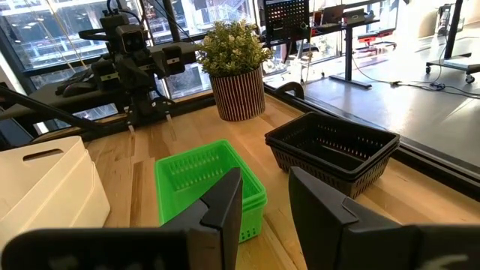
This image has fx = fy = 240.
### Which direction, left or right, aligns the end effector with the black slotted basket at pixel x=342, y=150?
For the black slotted basket at pixel x=342, y=150, it's right.

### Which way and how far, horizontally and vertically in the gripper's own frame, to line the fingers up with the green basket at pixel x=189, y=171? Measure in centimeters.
To center the green basket at pixel x=189, y=171 on the tool axis, the gripper moves 10 cm to the left and 13 cm down.

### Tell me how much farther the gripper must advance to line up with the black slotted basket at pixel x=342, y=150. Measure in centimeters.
28 cm along the approach axis.

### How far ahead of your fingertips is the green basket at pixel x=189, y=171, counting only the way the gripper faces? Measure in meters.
Approximately 0.24 m.

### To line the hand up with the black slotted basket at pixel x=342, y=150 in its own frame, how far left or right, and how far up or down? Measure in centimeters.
In gripper coordinates, pointing the fingers straight at the black slotted basket at pixel x=342, y=150 calls for a shift of 16 cm to the right and 11 cm down.

